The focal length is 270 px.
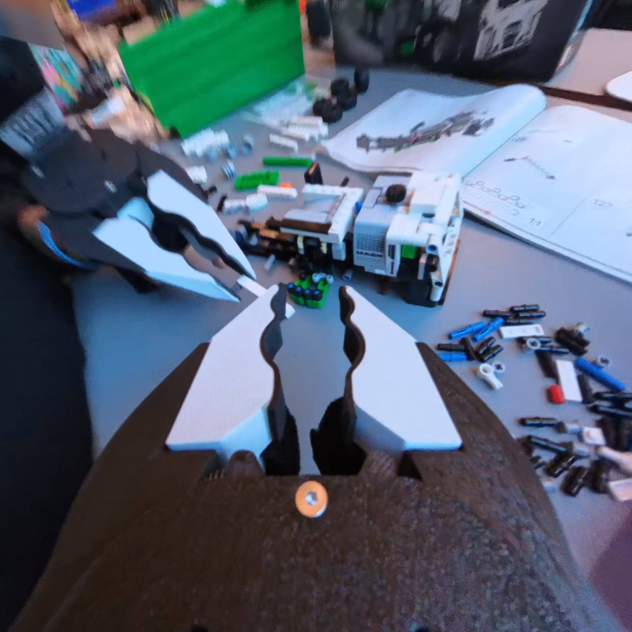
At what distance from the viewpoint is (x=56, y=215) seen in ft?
0.578

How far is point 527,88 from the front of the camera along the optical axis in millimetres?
283

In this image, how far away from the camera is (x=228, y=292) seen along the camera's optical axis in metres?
0.198

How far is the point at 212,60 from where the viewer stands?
0.413 metres

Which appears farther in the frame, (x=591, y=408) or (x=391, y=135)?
(x=391, y=135)

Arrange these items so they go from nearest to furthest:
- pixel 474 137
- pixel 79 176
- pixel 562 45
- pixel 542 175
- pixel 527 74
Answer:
1. pixel 79 176
2. pixel 542 175
3. pixel 474 137
4. pixel 562 45
5. pixel 527 74

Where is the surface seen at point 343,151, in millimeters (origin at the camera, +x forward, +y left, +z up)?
(333, -35, 207)

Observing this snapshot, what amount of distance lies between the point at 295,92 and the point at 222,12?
261mm

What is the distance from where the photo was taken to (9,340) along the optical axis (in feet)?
0.646

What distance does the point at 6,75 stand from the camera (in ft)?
0.414

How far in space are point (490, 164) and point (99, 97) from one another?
99.2cm

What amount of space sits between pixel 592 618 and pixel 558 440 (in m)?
0.141

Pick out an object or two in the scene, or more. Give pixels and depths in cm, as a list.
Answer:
- open instruction booklet (513,154): 25.6 cm
- green bin (212,61): 41.4 cm
- truck (376,232): 17.4 cm

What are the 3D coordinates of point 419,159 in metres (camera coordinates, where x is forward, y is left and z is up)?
(0.264, -0.104, 0.156)

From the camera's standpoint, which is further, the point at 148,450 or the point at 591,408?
the point at 591,408

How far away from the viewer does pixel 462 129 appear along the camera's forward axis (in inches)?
10.69

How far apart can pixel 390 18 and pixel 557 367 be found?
51.9 centimetres

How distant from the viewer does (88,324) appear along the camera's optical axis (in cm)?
27.7
